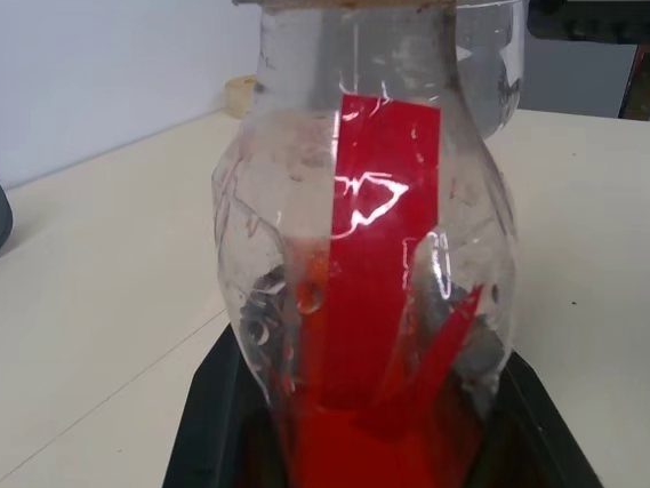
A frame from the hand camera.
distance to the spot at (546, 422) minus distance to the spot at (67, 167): -51.0 centimeters
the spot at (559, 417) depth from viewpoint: 6.4 centimeters
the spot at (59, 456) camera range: 21.9 centimeters
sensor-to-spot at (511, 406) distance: 6.6 centimeters
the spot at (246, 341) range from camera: 6.5 centimeters
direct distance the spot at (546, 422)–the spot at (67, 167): 64.0 centimeters
